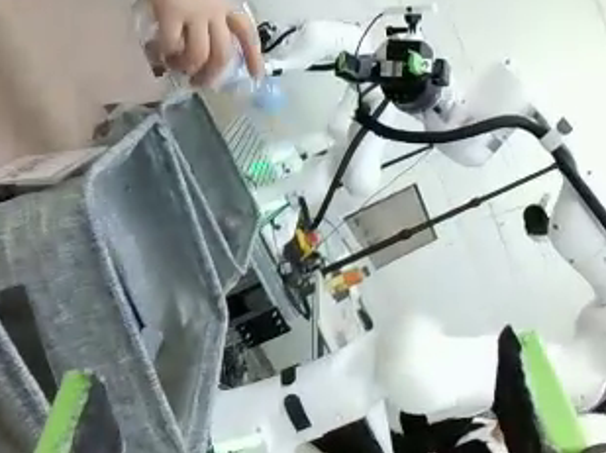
The photo places the surface at column 244, row 336 at a depth of 2207 millimeters.
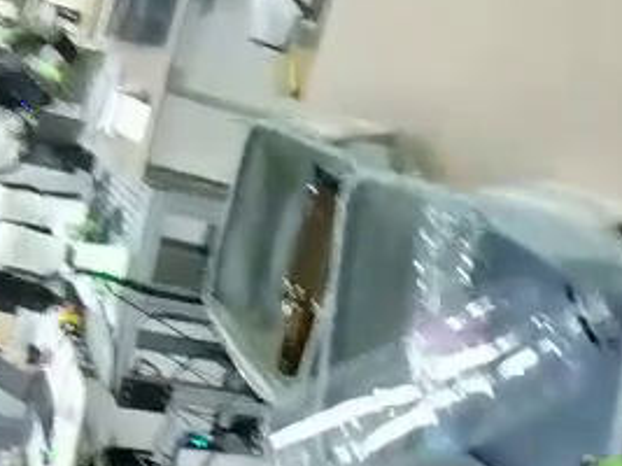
The photo places the surface at column 220, row 15 at a depth of 4436 millimeters.
